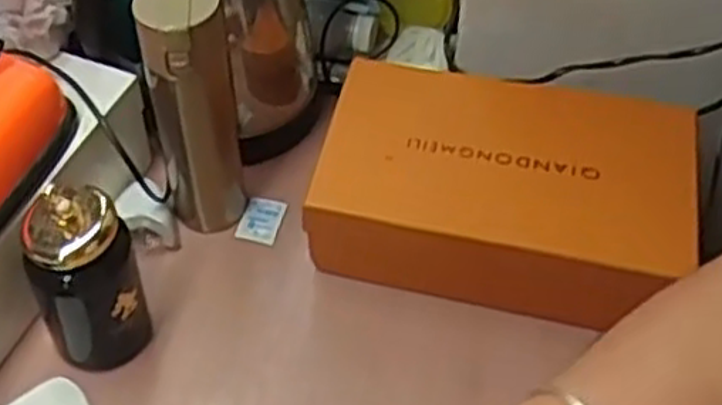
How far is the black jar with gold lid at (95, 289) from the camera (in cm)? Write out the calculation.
Edge pixels: (61, 185), (106, 370)
True size ≈ 14.3 cm
Size in pixels = √((106 - 61)² + (370 - 185)²) = 190 px
Focal length ≈ 940 px
Depth = focal length · true size / size in pixels = 940 · 14.3 / 190 = 70.7 cm
